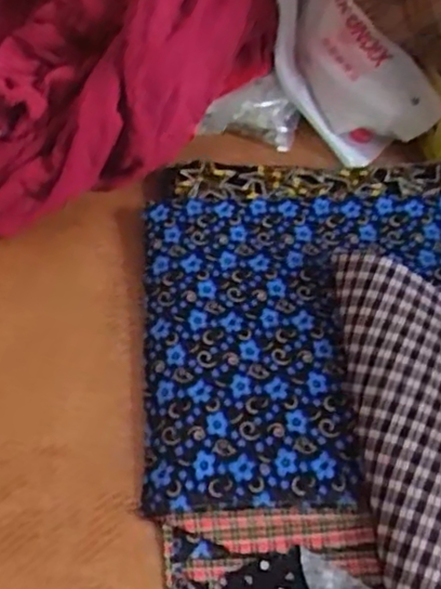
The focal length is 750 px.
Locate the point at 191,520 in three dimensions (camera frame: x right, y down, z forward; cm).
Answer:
(-2.1, 16.2, 55.9)

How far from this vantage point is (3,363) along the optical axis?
651mm

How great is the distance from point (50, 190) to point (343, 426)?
33.9 centimetres

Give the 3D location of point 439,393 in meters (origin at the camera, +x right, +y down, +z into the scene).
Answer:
(0.164, 0.074, 0.584)

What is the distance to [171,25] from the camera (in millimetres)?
651

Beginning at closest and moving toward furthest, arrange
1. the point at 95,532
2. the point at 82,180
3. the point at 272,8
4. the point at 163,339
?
the point at 95,532 < the point at 163,339 < the point at 82,180 < the point at 272,8

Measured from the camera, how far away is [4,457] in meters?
0.600

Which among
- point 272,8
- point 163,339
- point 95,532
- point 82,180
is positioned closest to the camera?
point 95,532

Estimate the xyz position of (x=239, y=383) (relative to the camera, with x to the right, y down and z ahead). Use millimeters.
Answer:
(15, 71, 613)

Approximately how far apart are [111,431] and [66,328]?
0.109 m

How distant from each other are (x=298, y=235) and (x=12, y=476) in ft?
1.065

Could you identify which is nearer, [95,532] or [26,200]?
[95,532]

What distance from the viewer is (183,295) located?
2.173ft

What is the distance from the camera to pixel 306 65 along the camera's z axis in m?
0.819

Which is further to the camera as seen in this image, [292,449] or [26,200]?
[26,200]

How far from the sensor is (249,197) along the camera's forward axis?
72.8 centimetres

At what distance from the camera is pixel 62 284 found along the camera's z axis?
69.8 cm

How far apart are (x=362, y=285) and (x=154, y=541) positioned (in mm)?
259

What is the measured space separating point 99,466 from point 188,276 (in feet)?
0.591

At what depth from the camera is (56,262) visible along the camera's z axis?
0.716 metres

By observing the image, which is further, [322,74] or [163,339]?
[322,74]

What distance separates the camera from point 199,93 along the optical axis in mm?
710

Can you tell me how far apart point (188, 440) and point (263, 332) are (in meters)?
0.111
